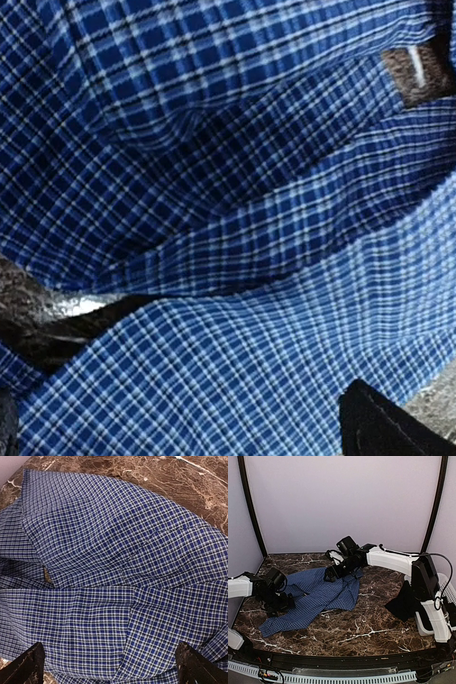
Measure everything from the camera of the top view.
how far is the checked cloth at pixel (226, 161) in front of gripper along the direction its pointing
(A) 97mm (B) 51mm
B
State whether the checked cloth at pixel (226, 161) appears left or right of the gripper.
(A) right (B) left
A
